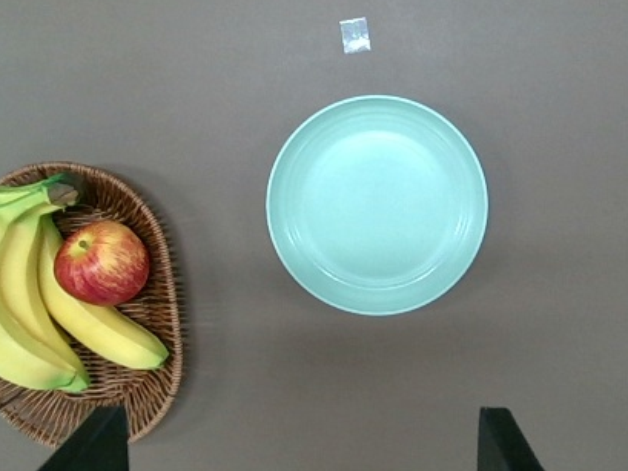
Query: Which side edge of the image is the brown wicker basket at pixel column 46, row 415 not close to, left or right?
A) right
B) left
Result: A
Query: Turning the photo upside down by flipping it top to bottom, on which side would the brown wicker basket at pixel column 46, row 415 appear, right or left?
A) left
B) right
Result: A
